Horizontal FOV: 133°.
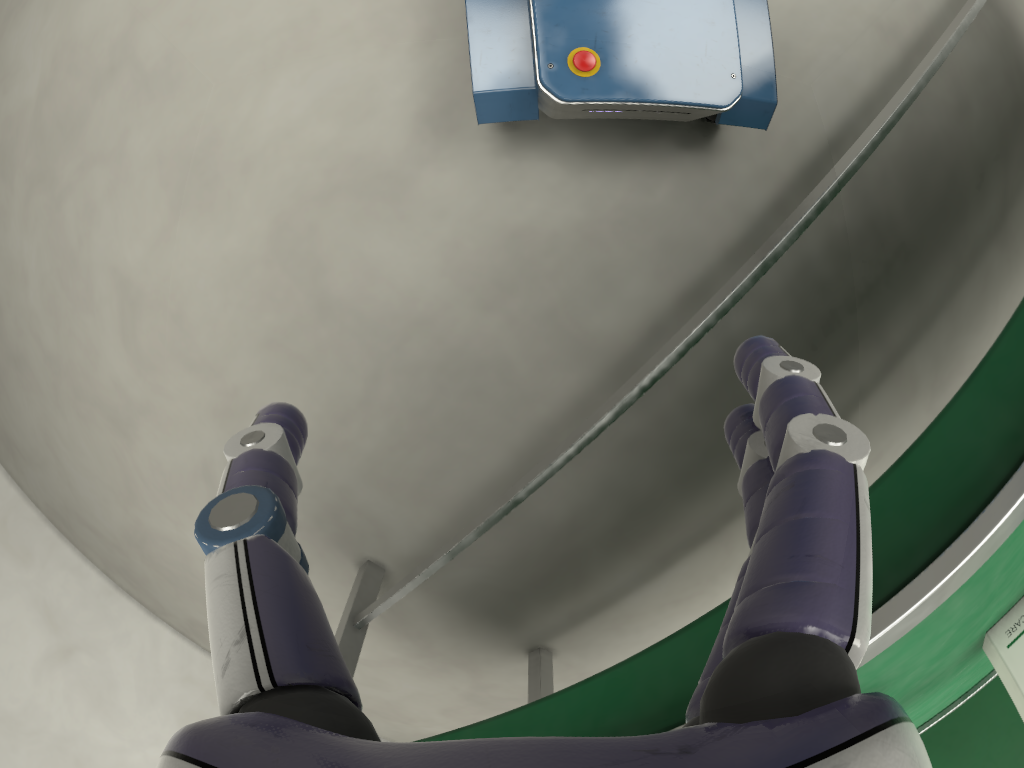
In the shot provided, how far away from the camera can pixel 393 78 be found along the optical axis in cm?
73.2

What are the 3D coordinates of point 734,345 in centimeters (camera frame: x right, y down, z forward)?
(53.1, -9.2, 96.2)

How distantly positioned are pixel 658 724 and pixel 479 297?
2.744ft

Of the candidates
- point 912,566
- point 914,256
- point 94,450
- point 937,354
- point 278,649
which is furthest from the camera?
point 94,450

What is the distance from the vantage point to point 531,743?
0.104 ft

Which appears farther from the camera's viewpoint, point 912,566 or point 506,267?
point 506,267

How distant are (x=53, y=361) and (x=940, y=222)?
2.999m

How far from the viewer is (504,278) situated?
0.917 m

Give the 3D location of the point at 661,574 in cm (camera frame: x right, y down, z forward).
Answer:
(49.2, 62.7, 130.9)

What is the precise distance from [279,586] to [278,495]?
0.032m

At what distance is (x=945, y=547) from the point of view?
160 mm

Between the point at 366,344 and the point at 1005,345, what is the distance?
1.073 metres

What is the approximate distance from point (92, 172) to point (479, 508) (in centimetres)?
154.9

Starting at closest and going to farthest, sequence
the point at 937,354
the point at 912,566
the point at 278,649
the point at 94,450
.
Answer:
the point at 278,649 < the point at 912,566 < the point at 937,354 < the point at 94,450

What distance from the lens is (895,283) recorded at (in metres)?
0.859

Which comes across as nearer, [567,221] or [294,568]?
[294,568]

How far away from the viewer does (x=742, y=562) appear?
1.292m

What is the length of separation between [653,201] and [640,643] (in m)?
1.578

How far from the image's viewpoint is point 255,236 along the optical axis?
87.7cm

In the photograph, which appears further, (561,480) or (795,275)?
(561,480)

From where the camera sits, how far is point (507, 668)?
5.246 ft

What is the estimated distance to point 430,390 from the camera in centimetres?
103.7

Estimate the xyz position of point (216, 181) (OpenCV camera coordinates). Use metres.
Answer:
(-0.705, -0.483, 0.814)
